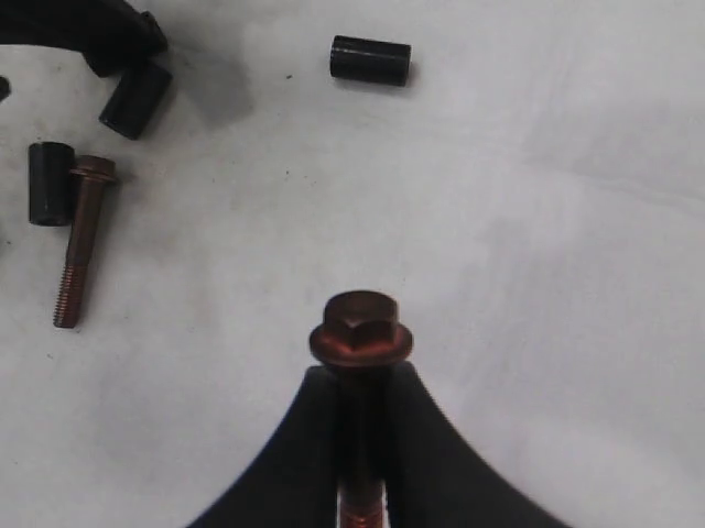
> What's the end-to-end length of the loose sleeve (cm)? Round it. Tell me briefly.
The maximum extent of the loose sleeve is roughly 3 centimetres.
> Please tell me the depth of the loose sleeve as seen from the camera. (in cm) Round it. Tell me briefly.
The estimated depth of the loose sleeve from the camera is 23 centimetres.
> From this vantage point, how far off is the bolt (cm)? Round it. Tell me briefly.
The estimated depth of the bolt from the camera is 9 centimetres.
